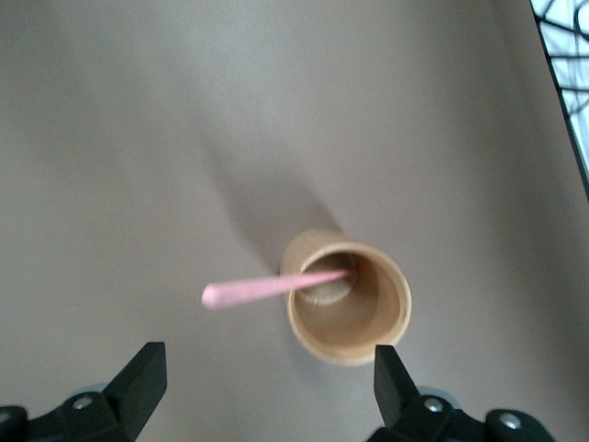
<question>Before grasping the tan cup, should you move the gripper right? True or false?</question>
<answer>True</answer>
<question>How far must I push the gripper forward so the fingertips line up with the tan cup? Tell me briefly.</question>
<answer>13.7 cm along the approach axis.</answer>
